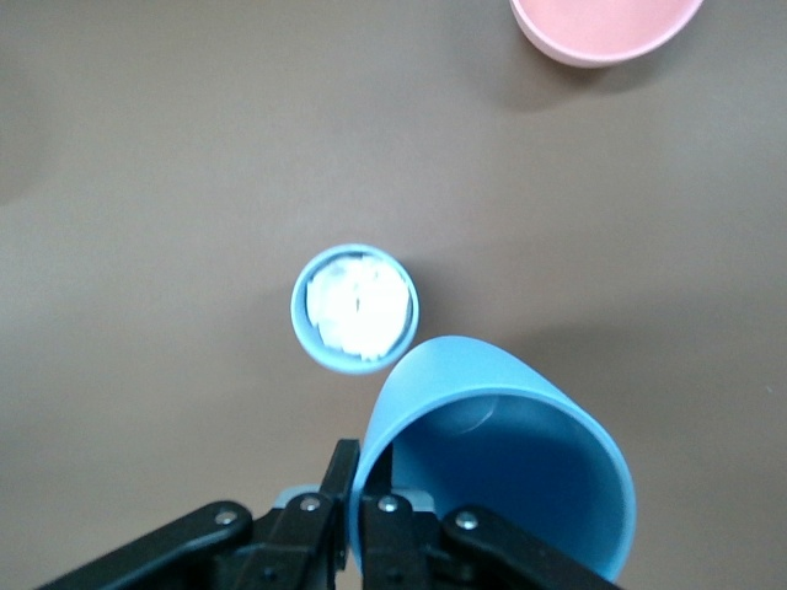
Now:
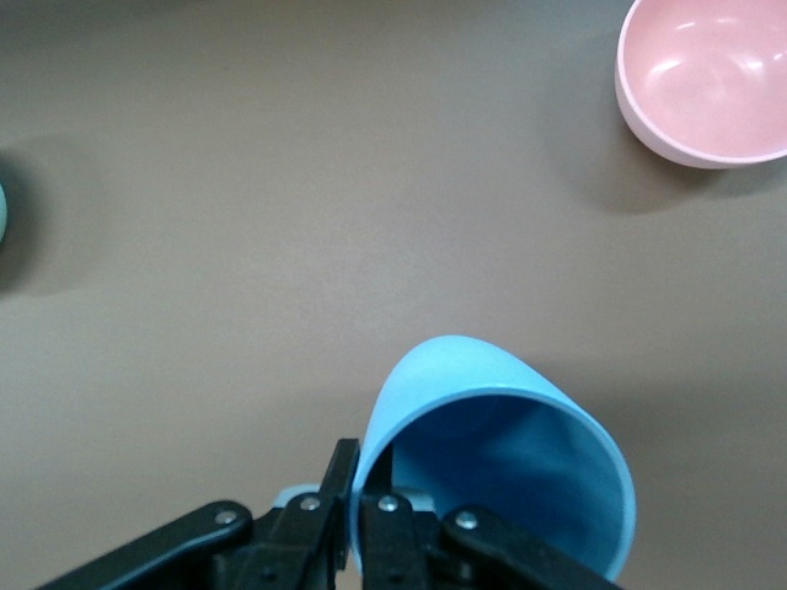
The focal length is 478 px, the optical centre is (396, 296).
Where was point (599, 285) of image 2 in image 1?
[499, 176]
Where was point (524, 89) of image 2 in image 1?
out of view
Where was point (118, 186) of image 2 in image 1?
[49, 98]
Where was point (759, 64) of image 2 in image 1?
out of view
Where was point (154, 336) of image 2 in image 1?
[106, 241]
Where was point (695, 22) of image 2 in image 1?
out of view
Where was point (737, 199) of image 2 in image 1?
[618, 94]
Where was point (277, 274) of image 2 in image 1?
[213, 178]
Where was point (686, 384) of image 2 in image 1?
[570, 258]
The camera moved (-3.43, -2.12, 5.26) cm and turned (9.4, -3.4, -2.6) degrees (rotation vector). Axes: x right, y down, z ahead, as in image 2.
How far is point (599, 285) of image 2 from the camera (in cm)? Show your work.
Match in image 1: (499, 176)
Lens distortion: small
With the camera's turn undone = (499, 176) rotated by (-9.4, 3.4, 2.6) degrees = (530, 261)
Disparity in x = 530 - 599 = -69 px
Pixels from centre = 530 - 396 = 134 px
Depth = (focal length * move right - pixels from centre * move ahead) / disparity = (478 * (-3.43) - 134 * 5.26) / (-69) = (-1639.54 - 704.84) / (-69) = -2344.38 / (-69) = 34.0 cm
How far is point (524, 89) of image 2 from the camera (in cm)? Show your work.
Match in image 1: out of view, so can't triangulate
Estimated depth ~ 35.3 cm
